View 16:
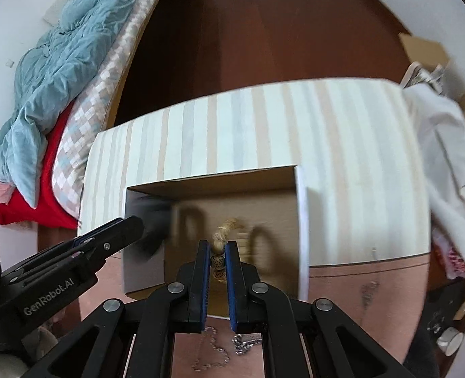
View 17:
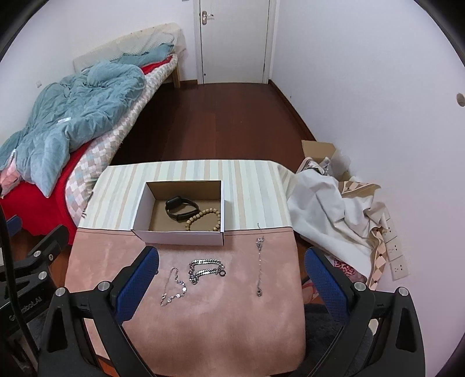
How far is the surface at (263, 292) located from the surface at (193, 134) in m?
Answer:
1.260m
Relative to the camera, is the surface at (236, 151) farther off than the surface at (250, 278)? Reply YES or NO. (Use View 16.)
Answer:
YES
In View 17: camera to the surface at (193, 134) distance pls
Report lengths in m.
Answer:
1.313m
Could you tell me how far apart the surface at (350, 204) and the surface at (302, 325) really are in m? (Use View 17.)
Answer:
0.561m
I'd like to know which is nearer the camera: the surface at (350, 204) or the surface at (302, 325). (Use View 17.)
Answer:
the surface at (302, 325)
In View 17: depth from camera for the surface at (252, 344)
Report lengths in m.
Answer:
0.250m
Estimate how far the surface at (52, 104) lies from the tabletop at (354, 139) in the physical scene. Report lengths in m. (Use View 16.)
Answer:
0.627m
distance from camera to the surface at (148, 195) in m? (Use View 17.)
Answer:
0.389m
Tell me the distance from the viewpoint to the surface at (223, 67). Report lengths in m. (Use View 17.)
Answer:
1.838m
